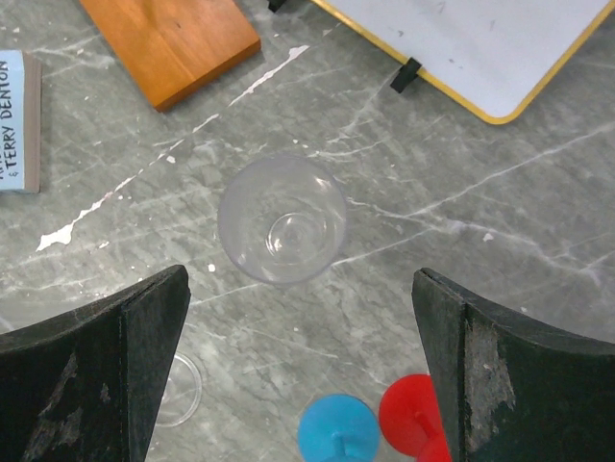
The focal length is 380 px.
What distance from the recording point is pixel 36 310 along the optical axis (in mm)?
350

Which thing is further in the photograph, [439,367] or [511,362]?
[439,367]

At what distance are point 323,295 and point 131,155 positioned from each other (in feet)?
0.752

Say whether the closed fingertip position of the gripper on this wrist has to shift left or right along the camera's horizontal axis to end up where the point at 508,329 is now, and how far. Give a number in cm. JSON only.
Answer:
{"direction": "right", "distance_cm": 4.7}

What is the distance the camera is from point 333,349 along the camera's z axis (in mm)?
352

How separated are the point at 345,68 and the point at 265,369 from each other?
0.299 m

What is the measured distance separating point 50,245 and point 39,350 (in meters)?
0.354

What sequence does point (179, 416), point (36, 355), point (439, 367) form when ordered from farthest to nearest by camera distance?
point (179, 416) → point (439, 367) → point (36, 355)

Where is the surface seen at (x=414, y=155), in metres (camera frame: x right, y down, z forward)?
(0.097, -0.071, 0.368)

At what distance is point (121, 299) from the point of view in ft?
0.334

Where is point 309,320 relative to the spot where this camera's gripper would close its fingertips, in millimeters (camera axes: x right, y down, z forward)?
(-1, 70, 204)

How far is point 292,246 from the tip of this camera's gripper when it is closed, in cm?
20.9

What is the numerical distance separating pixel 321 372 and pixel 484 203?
0.225 metres

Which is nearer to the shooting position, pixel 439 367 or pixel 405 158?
pixel 439 367

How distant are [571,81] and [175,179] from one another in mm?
406

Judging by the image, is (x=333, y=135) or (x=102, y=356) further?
(x=333, y=135)

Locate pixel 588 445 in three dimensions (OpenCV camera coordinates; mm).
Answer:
(46, 36, 62)

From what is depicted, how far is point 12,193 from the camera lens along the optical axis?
1.176 ft

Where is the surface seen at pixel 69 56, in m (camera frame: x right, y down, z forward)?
(-0.243, -0.170, 0.371)

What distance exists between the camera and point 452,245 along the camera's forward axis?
362 millimetres

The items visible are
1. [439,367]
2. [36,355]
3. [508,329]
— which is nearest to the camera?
[36,355]

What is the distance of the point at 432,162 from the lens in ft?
1.208

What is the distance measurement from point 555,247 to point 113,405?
393mm

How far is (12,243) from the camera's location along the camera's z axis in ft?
1.164

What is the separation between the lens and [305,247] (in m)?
0.358

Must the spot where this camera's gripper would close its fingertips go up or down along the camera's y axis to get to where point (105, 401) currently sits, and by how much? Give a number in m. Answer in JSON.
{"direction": "down", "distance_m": 0.024}

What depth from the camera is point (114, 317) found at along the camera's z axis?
0.301 ft
